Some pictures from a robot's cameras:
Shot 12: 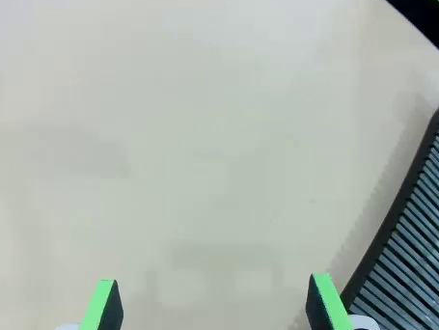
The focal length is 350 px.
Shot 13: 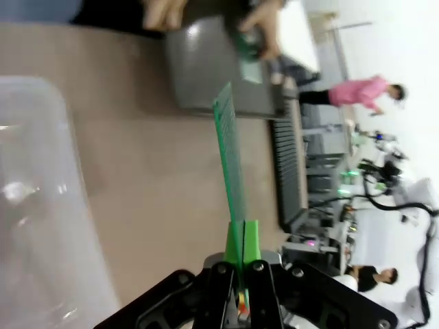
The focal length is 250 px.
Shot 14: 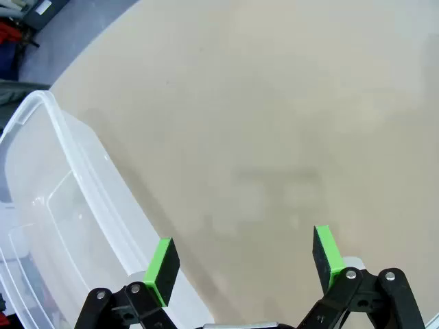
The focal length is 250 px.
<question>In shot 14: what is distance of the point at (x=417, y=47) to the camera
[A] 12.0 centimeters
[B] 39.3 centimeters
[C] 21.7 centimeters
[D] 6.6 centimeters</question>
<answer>[C] 21.7 centimeters</answer>
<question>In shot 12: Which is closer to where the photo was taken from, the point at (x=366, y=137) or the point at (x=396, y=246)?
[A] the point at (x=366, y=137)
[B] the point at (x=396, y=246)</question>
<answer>[B] the point at (x=396, y=246)</answer>
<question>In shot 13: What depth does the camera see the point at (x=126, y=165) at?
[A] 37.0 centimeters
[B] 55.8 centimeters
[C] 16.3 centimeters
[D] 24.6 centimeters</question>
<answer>[A] 37.0 centimeters</answer>
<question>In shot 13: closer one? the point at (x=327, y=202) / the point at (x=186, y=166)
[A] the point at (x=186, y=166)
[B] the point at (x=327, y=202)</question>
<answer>[A] the point at (x=186, y=166)</answer>
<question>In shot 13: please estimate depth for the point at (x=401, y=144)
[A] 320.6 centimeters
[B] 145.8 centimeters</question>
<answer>[A] 320.6 centimeters</answer>
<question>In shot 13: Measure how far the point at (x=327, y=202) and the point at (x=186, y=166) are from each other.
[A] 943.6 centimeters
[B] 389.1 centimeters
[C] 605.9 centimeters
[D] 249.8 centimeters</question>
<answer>[D] 249.8 centimeters</answer>
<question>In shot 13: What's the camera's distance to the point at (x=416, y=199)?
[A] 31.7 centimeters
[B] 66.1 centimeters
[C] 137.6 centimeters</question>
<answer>[B] 66.1 centimeters</answer>
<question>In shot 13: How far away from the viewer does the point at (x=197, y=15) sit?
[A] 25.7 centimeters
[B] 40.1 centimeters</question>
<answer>[B] 40.1 centimeters</answer>
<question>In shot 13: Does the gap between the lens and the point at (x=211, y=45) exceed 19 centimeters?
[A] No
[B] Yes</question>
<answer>[B] Yes</answer>
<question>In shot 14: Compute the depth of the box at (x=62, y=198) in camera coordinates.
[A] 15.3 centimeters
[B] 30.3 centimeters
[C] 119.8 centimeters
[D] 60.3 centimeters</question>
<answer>[B] 30.3 centimeters</answer>
